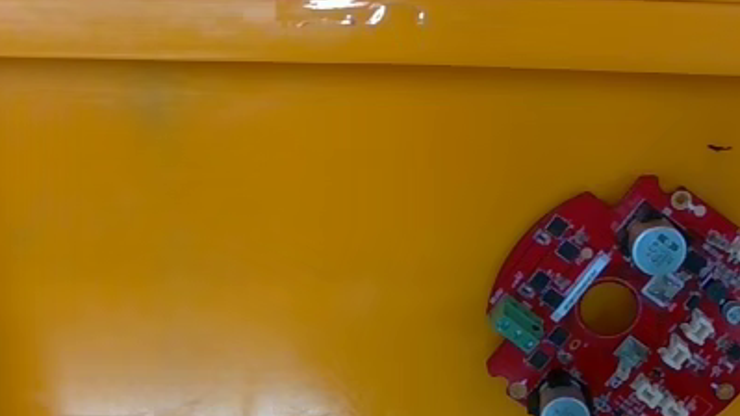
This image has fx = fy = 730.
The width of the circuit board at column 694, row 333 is 91 millimeters.
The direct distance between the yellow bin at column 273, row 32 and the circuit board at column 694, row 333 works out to 169 millimeters.
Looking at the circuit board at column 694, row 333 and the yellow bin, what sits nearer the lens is the yellow bin.
